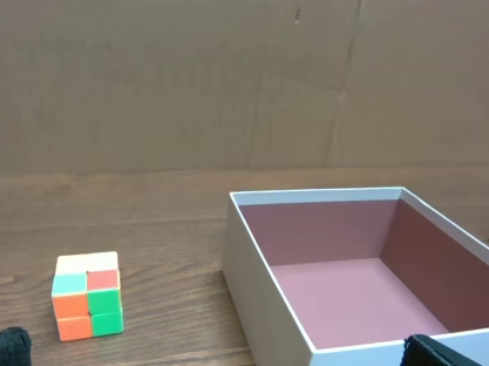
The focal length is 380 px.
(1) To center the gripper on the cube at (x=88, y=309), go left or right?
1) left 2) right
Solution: 1) left
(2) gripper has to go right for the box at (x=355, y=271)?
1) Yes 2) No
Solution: 1) Yes
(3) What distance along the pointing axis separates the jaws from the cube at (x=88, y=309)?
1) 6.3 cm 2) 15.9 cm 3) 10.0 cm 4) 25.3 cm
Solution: 2) 15.9 cm
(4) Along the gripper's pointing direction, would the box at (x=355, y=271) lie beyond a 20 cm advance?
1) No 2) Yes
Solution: 2) Yes
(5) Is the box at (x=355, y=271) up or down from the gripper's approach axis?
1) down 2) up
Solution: 1) down
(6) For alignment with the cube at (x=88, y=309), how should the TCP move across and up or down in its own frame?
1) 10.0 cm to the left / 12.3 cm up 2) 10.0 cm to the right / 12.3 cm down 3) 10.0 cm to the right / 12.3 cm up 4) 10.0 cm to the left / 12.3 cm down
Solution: 4) 10.0 cm to the left / 12.3 cm down
